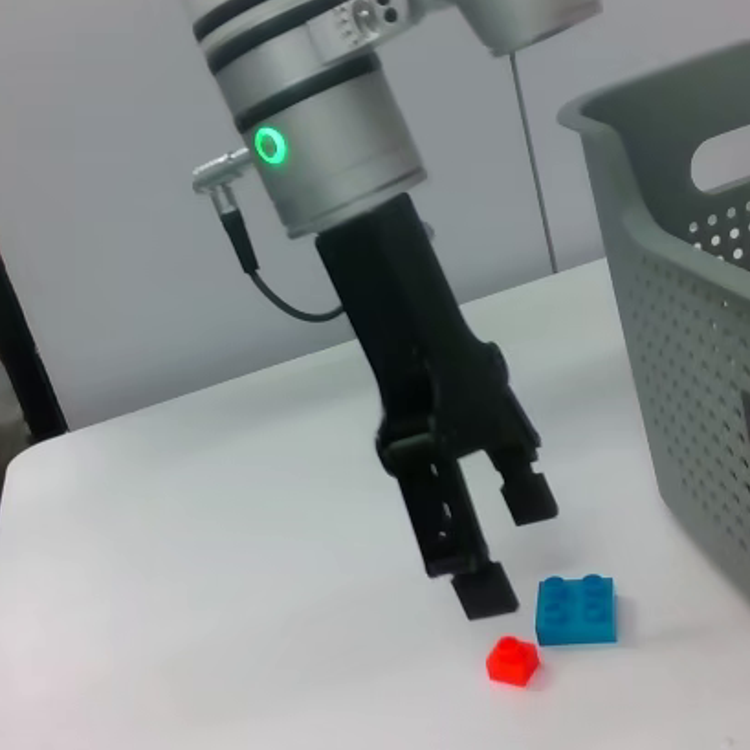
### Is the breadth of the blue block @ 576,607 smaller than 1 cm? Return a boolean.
false

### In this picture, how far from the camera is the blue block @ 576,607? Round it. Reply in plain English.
The blue block @ 576,607 is at a depth of 46 cm.

